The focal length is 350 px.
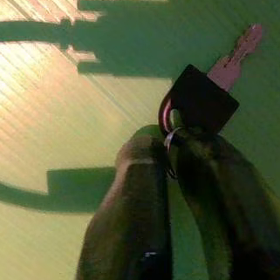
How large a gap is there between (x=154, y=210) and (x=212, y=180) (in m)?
0.014

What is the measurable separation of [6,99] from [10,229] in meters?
0.043

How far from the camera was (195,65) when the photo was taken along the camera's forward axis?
0.106 meters

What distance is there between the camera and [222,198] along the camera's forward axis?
67 mm

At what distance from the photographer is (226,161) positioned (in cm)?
7.9

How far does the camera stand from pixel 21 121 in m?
0.107

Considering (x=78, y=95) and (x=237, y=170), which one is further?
(x=78, y=95)

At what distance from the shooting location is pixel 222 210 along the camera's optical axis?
67 millimetres

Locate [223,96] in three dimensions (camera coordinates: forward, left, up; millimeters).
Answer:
(108, -26, 13)

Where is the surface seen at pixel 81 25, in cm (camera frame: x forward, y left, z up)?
(10.1, 1.7, 3.3)

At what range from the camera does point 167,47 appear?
0.104 metres

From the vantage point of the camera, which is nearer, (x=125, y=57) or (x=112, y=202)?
(x=112, y=202)

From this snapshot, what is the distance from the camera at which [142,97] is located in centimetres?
10.8

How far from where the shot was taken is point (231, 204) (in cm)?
6.6

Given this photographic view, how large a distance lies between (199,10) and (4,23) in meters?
0.056
